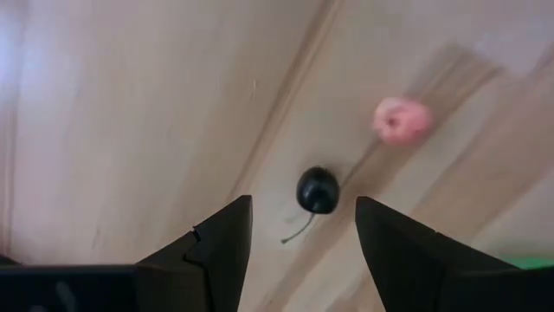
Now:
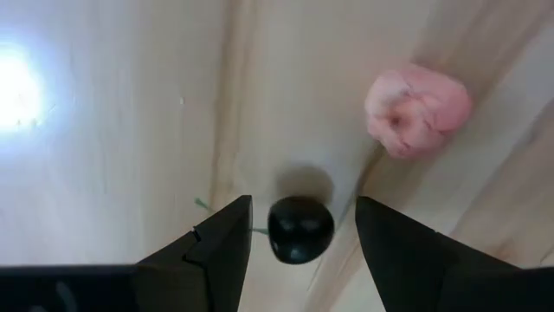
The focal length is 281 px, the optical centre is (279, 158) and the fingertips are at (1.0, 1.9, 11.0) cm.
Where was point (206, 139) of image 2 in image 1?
[260, 119]
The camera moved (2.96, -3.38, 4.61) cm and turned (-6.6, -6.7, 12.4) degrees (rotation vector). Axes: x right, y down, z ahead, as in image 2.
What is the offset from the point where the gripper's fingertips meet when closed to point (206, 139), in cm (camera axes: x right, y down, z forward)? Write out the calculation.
Match in image 1: (260, 119)
Lens distortion: small
With the camera's turn undone = (260, 119) rotated by (6.6, 6.7, -12.4) degrees = (281, 87)
Disparity in x = 281 - 206 = 75 px
Pixels from centre = 281 - 279 = 2 px
Depth = (focal length * move right - pixels from centre * move ahead) / disparity = (281 * 2.96 - 2 * 4.61) / 75 = (831.76 - 9.22) / 75 = 822.54 / 75 = 11.0 cm
Right of the camera = (x - centre x) * depth / focal length = (206 - 279) * 11.0 / 281 = -2.9 cm
Down from the camera = (y - centre y) * depth / focal length = (139 - 158) * 11.0 / 281 = -0.7 cm
Offset = (right, down, depth) - fingertips = (-2.9, -0.7, 11.0) - (1.0, 1.9, 11.0) = (-3.9, -2.6, 0.0) cm
Would closing now pinch that exact spot? no
